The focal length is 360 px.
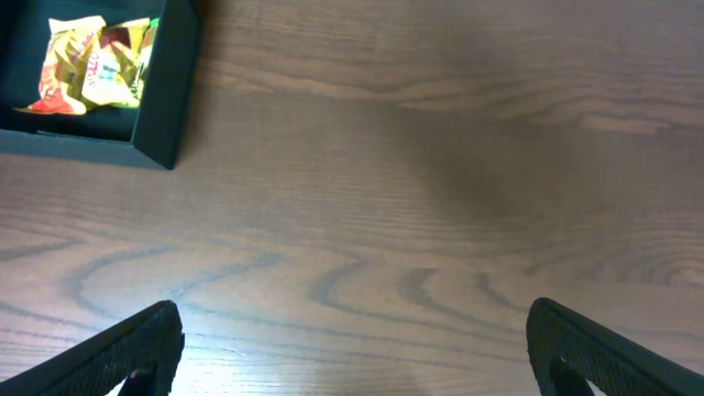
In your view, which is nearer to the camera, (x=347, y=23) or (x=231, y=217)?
(x=231, y=217)

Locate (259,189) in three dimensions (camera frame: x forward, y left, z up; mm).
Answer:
(373, 94, 7)

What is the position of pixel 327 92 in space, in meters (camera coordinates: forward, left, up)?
(0.403, 0.024, 0.117)

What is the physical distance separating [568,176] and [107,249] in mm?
500

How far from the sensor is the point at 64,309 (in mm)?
332

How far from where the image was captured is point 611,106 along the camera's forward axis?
0.437 meters

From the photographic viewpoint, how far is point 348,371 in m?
0.346

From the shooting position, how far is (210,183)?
1.213 ft

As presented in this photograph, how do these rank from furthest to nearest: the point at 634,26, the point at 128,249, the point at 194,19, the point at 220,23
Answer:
the point at 634,26, the point at 220,23, the point at 194,19, the point at 128,249

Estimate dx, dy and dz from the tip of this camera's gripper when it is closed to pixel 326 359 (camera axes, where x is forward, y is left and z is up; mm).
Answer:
(251, 22, -123)

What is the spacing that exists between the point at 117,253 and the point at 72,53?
0.651ft

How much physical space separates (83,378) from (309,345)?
303mm

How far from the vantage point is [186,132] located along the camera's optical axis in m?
0.379

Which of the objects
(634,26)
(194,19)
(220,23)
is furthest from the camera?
(634,26)

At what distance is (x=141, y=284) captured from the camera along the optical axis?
34.3 cm

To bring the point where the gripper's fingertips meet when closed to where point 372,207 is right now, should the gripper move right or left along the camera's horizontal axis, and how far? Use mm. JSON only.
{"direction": "right", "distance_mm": 25}

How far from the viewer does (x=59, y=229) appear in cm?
34.7

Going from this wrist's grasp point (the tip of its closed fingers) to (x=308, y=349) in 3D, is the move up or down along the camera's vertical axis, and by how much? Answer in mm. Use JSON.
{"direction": "down", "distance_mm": 114}

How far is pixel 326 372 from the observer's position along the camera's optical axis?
0.343 m

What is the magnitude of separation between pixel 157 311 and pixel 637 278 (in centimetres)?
48.2

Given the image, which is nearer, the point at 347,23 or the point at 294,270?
the point at 294,270

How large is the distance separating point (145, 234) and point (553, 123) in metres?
0.469

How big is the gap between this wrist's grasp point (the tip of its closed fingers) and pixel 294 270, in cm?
27.3

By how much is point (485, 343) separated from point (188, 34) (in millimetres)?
443

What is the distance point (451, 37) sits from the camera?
1.426 ft

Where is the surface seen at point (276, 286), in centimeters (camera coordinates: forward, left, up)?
(35.5, 7.2, -8.9)

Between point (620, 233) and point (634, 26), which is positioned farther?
point (634, 26)
